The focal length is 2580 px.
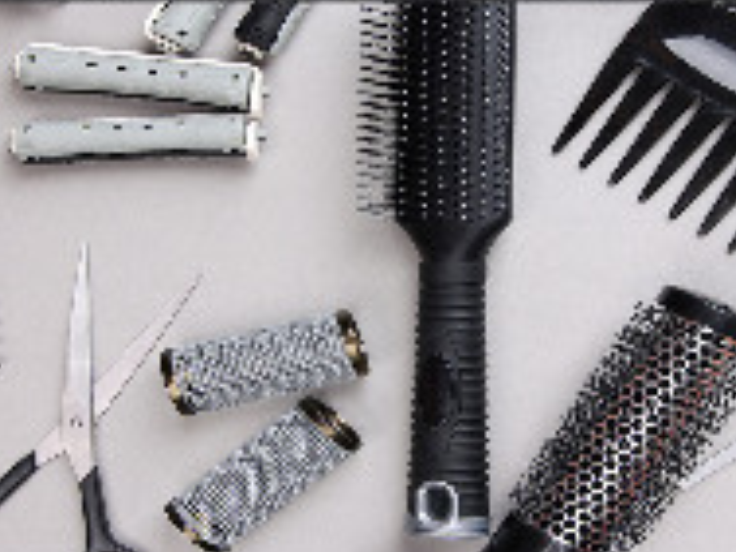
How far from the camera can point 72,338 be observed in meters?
2.37

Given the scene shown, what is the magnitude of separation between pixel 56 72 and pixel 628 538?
65cm

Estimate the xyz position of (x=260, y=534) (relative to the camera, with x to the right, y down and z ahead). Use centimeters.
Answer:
(-9, 23, 235)

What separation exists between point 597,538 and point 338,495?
0.23 meters

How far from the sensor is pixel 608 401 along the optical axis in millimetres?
2291

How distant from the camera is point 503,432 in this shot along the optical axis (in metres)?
2.31

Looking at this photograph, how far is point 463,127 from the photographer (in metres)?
2.30

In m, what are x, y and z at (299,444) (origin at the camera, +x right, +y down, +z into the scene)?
(-0.06, 0.15, 2.34)

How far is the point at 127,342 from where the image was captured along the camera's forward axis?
237cm

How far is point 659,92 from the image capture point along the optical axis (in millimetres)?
2285

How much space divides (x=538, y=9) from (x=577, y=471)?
410 millimetres

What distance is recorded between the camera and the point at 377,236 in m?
2.33

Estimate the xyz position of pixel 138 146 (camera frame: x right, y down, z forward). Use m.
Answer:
(-0.20, -0.11, 2.34)

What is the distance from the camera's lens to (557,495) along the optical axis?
2.30 m

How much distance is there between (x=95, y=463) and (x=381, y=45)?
1.48ft

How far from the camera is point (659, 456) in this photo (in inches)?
90.0
